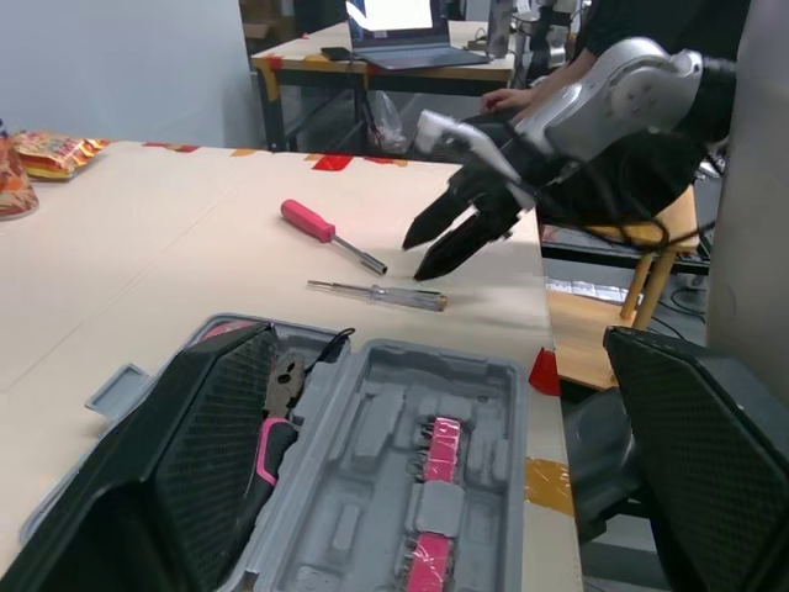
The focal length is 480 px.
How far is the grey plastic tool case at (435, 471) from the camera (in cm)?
28.5
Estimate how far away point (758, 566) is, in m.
0.06
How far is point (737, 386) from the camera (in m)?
0.07
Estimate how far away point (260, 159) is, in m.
0.71
